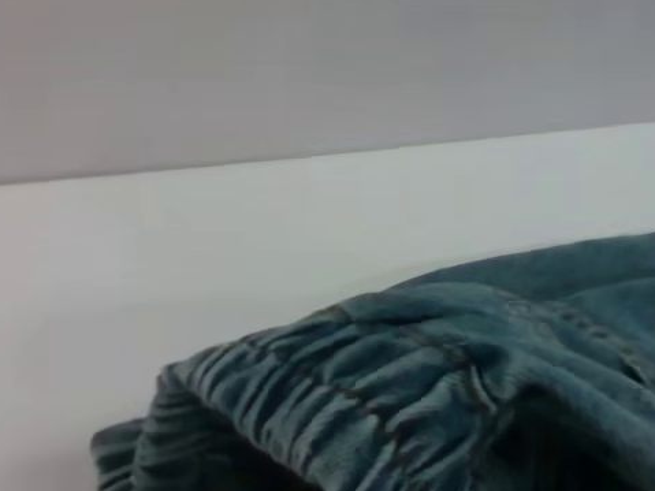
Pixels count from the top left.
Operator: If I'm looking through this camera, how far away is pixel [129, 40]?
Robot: Roughly 322 millimetres.
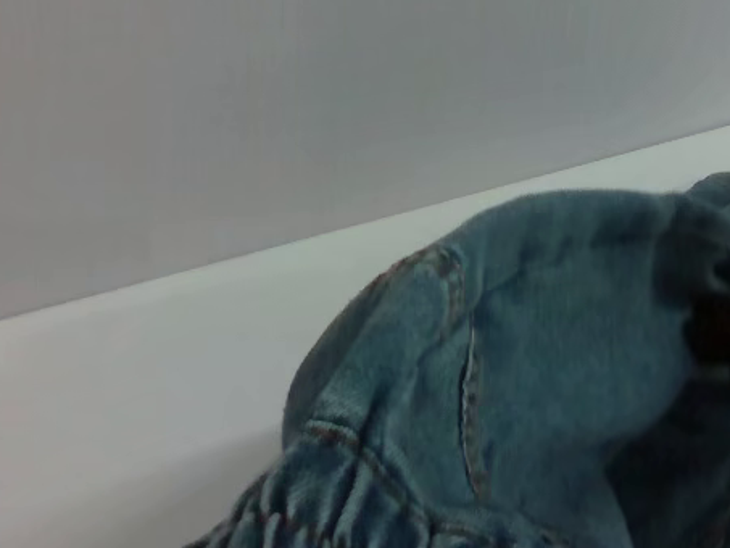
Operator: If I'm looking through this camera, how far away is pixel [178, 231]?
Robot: Roughly 456 millimetres.
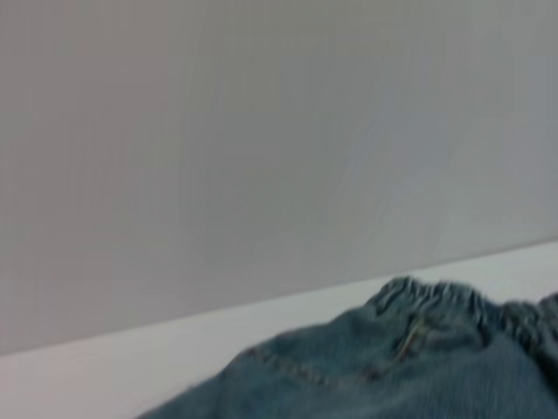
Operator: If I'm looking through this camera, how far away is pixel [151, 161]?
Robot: Roughly 349 millimetres.
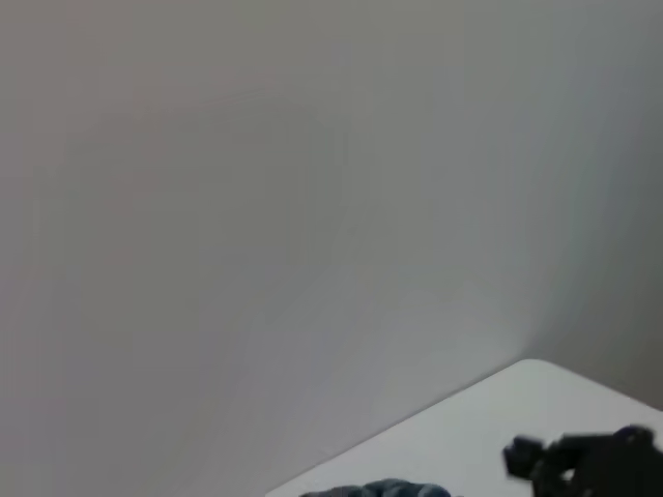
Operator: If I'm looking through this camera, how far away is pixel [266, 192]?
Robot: Roughly 417 millimetres.
